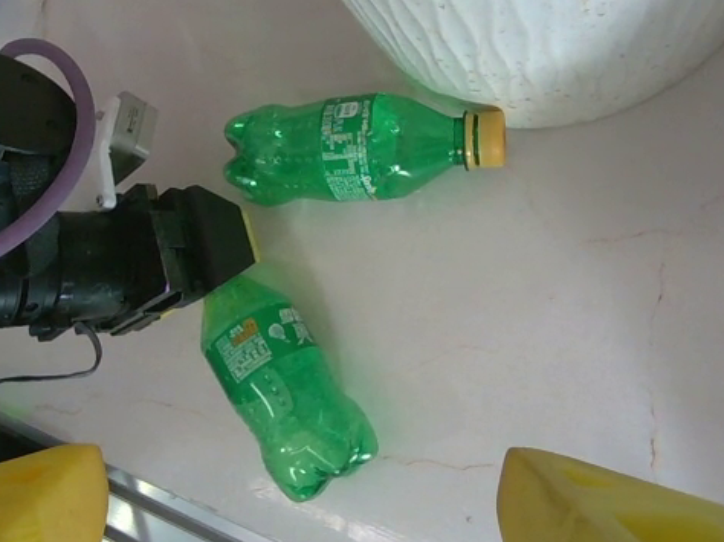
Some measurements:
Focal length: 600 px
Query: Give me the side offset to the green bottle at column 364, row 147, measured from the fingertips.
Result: Right: 3.3cm
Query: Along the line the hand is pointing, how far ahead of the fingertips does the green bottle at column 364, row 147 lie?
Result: Around 24.6cm
